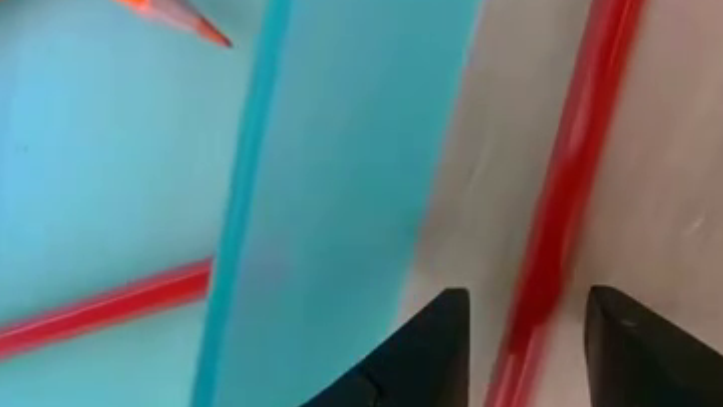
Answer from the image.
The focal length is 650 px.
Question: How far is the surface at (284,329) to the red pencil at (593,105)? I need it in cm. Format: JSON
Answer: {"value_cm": 7.5}

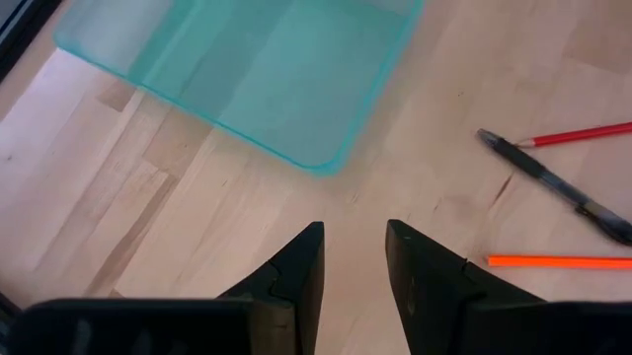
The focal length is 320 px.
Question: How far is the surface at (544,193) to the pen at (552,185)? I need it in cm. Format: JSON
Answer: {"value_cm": 0.8}

